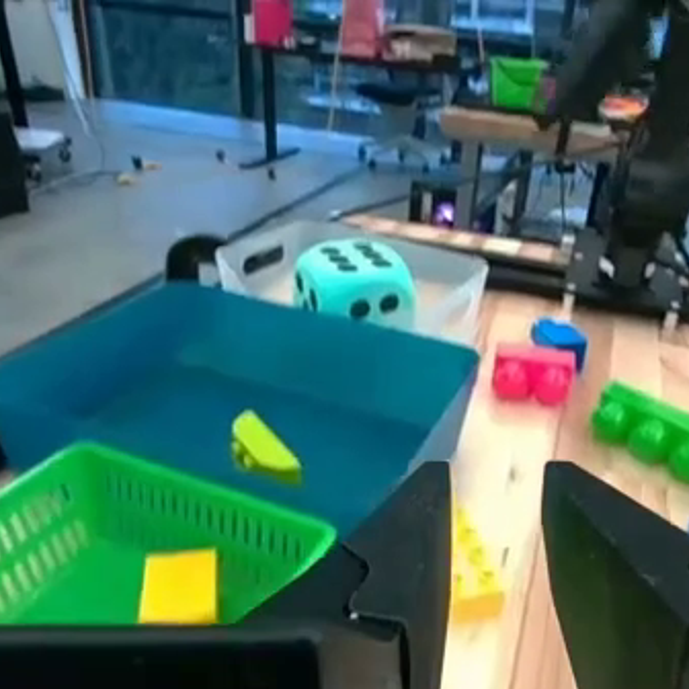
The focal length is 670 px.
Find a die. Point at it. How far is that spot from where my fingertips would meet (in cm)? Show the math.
Where the fingertips would meet: pixel (506, 491), depth ≈ 11.0 cm
Die: pixel (351, 273), depth ≈ 50.6 cm
Forward = object depth - fingertip depth = 50.6 - 11.0 = 39.6 cm
Right of the fingertips ≈ -8.1 cm
Down from the fingertips ≈ -9.6 cm
Total distance = √(forward² + right² + down²) = √(39.6² + (-8.1)² + (-9.6)²) = 41.5 cm
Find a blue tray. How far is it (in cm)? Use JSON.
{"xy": [138, 382], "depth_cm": 49.0}
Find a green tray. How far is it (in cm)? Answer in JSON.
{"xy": [56, 540], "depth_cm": 33.0}
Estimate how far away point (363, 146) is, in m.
4.756
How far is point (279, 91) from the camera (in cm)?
477.4
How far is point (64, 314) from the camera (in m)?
2.443
